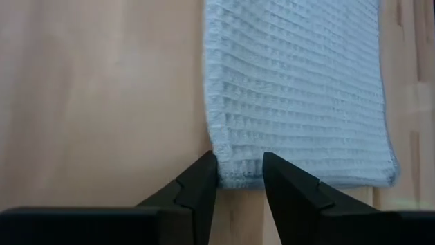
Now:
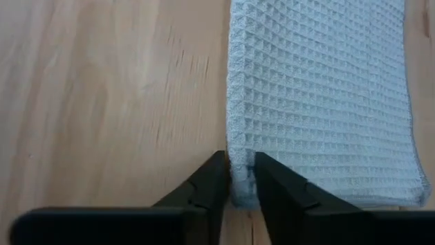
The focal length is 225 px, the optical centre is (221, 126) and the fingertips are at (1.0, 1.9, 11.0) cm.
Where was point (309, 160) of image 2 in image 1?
[287, 142]
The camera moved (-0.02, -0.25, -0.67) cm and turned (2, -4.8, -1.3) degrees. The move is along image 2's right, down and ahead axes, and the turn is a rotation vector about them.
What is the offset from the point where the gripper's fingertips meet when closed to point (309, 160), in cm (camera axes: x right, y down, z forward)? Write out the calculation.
In image 1: (287, 142)
Lens distortion: small
Without the rotation = (287, 142) rotated by (-2, 4.8, 1.3) degrees = (308, 152)
Disparity in y = 152 - 160 = -8 px, too small to triangulate
Depth by eye ~ 13.3 cm
Right of the camera = (x - centre x) * depth / focal length = (309 - 221) * 13.3 / 225 = 5.2 cm
Down from the camera = (y - centre y) * depth / focal length = (160 - 126) * 13.3 / 225 = 2.0 cm
Offset = (right, down, depth) - fingertips = (5.2, 2.0, 13.3) - (1.0, 1.9, 11.0) = (4.2, 0.1, 2.3) cm
Between the fingers? no
